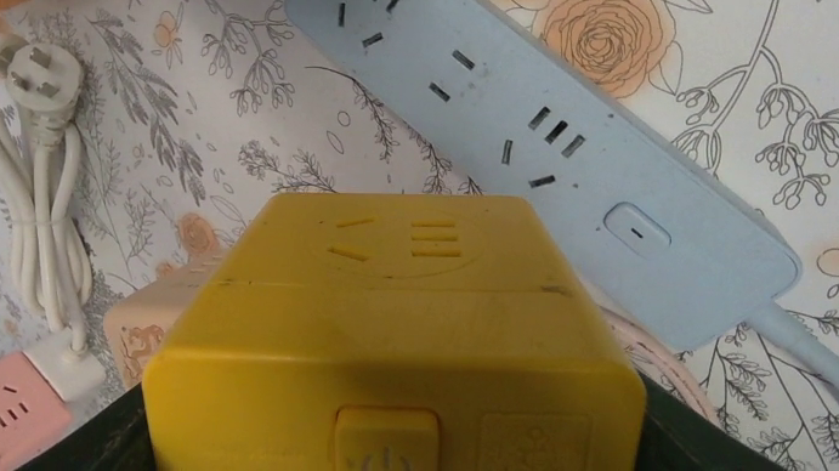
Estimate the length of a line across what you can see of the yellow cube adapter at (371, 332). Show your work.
True size ~ 5.4 cm
Edge pixels: (169, 332), (610, 332)
Size in pixels = 610 - 169 = 441 px
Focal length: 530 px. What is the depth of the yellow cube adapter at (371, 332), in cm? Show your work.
Distance from the camera = focal length * true size / size in pixels = 530 * 5.4 / 441 = 6.5 cm
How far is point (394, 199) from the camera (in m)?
0.109
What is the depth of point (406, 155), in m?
0.209
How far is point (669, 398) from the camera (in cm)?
6.6
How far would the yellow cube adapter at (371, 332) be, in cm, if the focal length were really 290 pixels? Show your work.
Distance from the camera = focal length * true size / size in pixels = 290 * 5.4 / 441 = 3.6 cm
